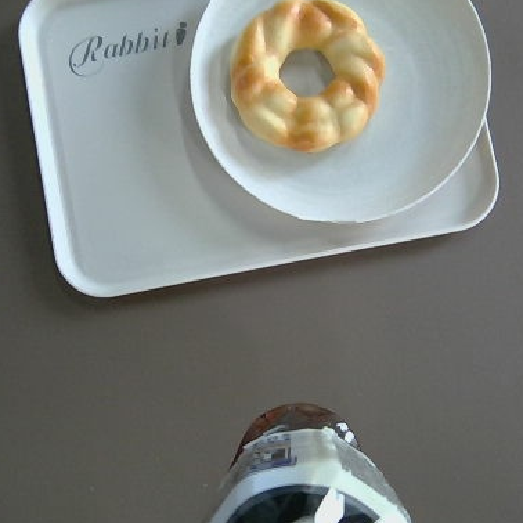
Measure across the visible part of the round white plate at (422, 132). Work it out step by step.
Actual size ≈ 20.4 cm
Edge pixels: (191, 87), (489, 87)
Size in the image = 489 - 191 = 298 px
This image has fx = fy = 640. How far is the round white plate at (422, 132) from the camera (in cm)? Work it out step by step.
Depth = focal length · actual size / size in the image = 640 · 20.4 / 298 = 43.8 cm
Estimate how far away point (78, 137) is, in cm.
45.1
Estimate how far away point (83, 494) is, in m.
0.435
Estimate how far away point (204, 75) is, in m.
0.445
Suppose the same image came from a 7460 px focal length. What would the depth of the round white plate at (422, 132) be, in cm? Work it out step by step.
Depth = focal length · actual size / size in the image = 7460 · 20.4 / 298 = 510.7 cm
